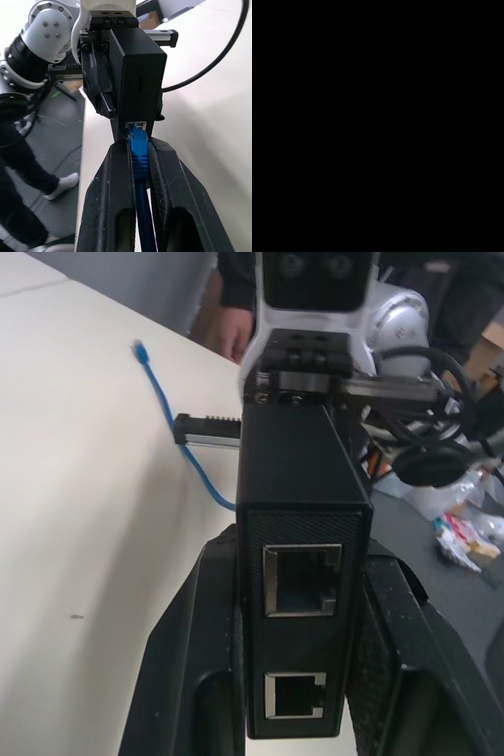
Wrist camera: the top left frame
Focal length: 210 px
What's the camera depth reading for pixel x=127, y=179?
6.5 centimetres
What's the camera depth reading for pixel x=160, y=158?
7.3 centimetres
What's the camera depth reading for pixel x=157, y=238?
6.8 centimetres
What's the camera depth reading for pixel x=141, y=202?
7.6 centimetres
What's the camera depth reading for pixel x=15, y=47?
23.2 centimetres
